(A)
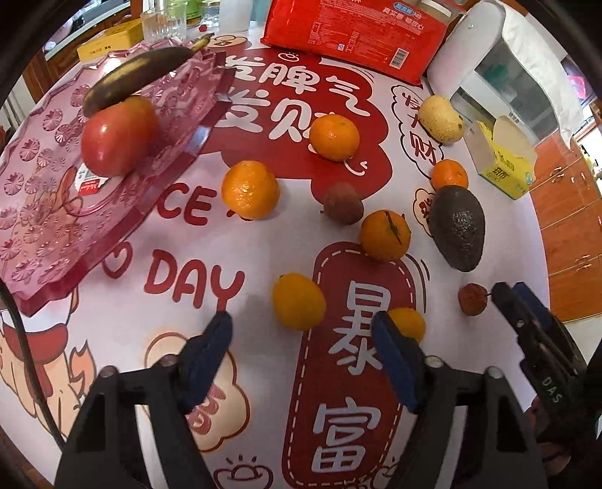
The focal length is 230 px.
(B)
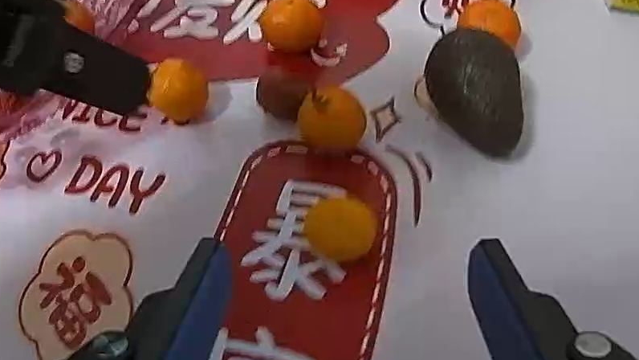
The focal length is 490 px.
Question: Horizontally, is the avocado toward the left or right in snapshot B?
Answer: Right.

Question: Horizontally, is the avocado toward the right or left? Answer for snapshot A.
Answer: Right.

